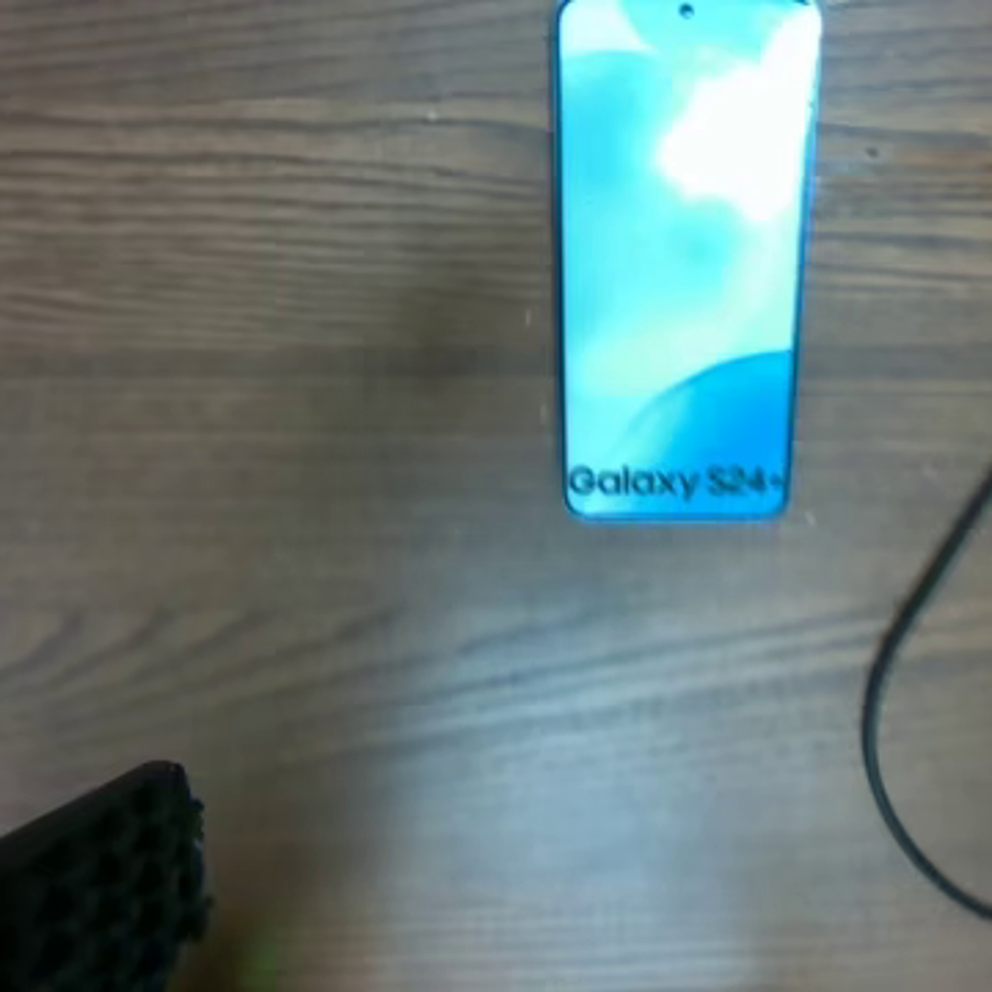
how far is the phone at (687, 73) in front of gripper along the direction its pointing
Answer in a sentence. The along-axis distance from the fingertips to the phone at (687, 73) works out to 21 centimeters.
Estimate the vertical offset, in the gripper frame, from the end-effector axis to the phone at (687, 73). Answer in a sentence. The gripper's vertical error to the phone at (687, 73), expressed in its own frame, is 7 centimeters up.
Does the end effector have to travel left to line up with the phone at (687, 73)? No.
